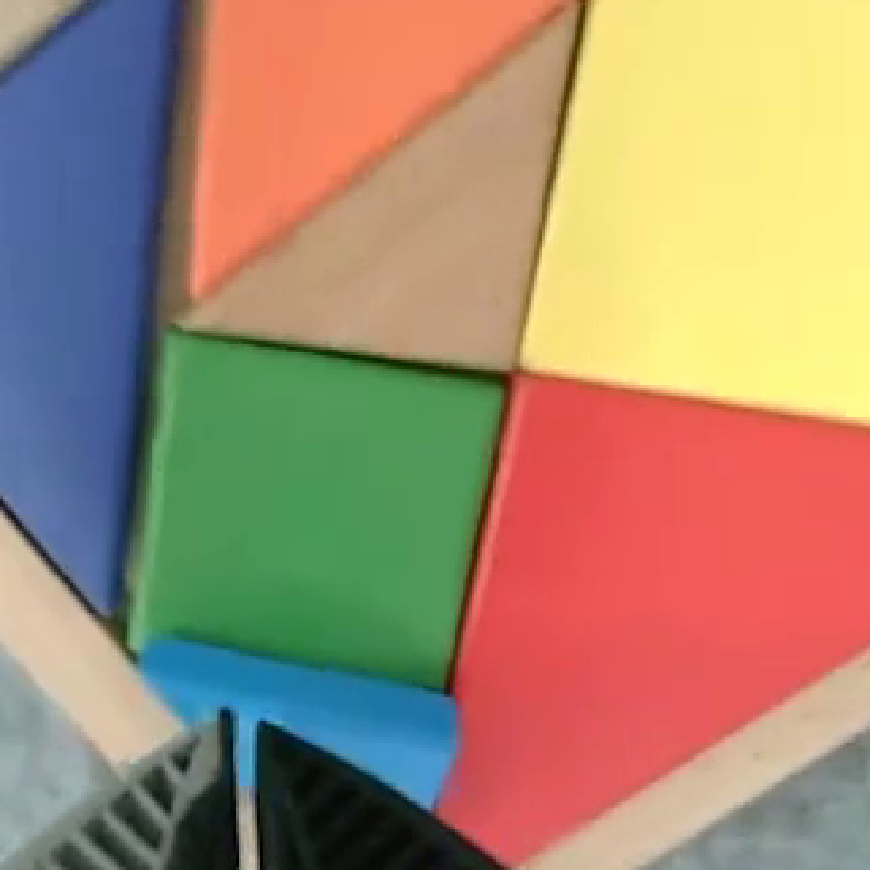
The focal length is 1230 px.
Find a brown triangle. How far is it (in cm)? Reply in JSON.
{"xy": [413, 258], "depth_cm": 12.3}
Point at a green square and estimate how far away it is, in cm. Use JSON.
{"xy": [313, 489], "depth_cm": 13.2}
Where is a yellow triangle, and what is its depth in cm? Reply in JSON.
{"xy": [800, 220], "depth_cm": 12.1}
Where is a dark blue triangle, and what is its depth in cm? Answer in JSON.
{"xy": [17, 258], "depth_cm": 12.3}
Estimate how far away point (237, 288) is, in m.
0.125
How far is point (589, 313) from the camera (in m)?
0.125
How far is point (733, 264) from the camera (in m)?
0.123
